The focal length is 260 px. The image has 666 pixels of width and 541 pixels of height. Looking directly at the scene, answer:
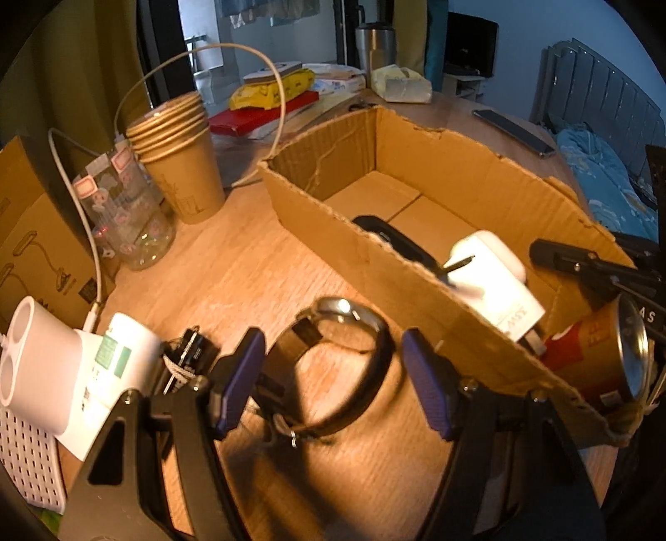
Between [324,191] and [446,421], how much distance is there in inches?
7.44

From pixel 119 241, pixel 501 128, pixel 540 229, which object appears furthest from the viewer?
pixel 501 128

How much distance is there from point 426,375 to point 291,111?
1.302 feet

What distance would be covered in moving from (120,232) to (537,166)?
19.78 inches

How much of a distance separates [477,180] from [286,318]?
0.552 ft

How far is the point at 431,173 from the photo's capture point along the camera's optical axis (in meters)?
0.190

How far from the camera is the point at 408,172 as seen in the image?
208 mm

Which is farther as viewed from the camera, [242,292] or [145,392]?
[242,292]

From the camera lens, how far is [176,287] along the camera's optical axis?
0.574 feet

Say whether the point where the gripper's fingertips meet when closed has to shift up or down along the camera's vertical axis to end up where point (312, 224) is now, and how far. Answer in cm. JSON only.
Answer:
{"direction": "up", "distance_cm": 6.0}

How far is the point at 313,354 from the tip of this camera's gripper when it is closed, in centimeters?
1.9

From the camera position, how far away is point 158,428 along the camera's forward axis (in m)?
0.060

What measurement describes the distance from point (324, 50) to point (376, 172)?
2.348 m

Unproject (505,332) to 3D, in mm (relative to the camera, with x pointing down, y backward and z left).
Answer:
(30, -98, -83)

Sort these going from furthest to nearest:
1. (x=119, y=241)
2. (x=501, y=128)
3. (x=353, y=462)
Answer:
1. (x=501, y=128)
2. (x=119, y=241)
3. (x=353, y=462)

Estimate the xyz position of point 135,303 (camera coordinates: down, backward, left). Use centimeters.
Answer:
(2.8, -16.8, 16.4)

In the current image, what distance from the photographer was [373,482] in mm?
92

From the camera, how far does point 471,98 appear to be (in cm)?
112.3

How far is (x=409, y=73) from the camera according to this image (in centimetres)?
35.4

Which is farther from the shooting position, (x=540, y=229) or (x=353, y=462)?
(x=540, y=229)

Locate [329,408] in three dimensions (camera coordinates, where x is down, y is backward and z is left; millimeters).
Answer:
(73, -119, 1)

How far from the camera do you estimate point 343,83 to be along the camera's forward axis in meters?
0.419

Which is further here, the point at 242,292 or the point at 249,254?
the point at 249,254

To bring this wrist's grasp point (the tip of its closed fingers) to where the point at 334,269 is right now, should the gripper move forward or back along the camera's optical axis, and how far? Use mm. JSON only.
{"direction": "forward", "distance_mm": 40}

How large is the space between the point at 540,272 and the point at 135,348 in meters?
0.276

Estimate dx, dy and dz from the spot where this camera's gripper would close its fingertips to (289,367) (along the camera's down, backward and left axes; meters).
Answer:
(0.020, -0.004, 0.023)

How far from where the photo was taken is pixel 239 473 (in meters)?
0.096
